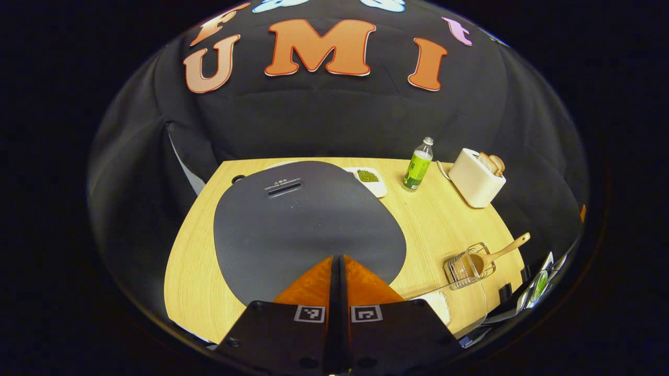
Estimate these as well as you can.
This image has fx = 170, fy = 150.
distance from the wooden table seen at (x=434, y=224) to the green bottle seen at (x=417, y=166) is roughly 202 mm
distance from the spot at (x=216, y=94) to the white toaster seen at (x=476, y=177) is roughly 1047 mm
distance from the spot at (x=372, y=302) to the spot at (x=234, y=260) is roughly 140 mm
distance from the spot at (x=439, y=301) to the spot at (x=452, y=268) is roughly 90 mm
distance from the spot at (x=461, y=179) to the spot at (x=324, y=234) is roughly 608 mm
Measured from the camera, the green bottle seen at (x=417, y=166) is 452 mm away.
